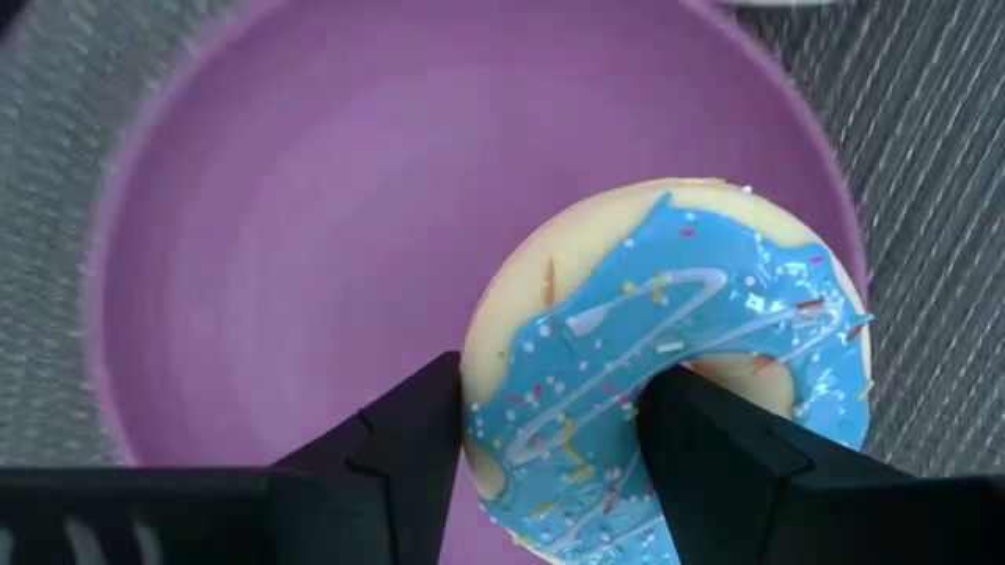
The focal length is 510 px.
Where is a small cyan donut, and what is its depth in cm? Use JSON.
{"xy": [676, 273], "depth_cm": 8.1}
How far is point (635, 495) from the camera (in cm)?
9.4
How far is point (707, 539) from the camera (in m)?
0.073
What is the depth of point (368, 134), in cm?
13.2
